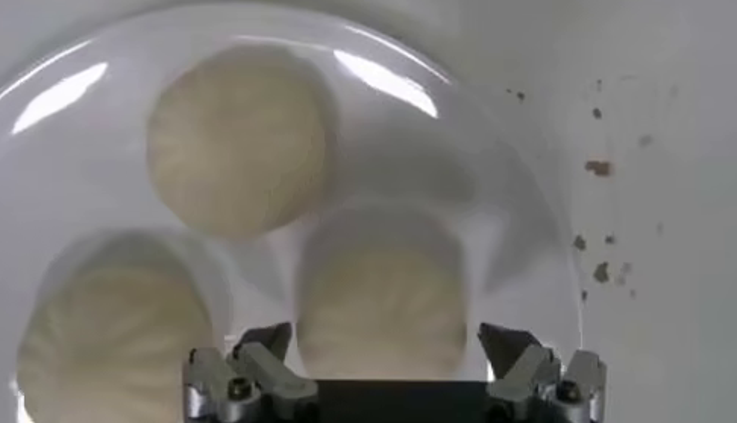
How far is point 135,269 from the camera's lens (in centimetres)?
23.2

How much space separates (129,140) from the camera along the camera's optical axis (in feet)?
0.762

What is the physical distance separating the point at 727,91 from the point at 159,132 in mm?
305

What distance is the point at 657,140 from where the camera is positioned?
27.6cm

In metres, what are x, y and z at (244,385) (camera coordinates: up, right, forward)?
(-0.051, -0.036, 0.145)

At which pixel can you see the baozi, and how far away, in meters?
(384, 297), 0.254 meters

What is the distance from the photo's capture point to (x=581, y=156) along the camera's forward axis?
0.268m

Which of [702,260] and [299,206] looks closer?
[299,206]

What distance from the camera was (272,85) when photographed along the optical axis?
0.778ft

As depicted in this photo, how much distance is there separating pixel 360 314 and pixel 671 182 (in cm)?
18.5

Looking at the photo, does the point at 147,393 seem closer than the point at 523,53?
Yes

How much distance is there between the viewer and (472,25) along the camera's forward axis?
0.263 m

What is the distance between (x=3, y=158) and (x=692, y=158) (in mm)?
347

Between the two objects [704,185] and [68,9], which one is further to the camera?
[704,185]

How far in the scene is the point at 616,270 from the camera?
0.880 ft

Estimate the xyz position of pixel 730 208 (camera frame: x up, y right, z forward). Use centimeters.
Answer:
(0.2, 20.3, 28.3)

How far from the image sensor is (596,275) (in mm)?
266

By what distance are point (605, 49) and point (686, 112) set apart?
59mm
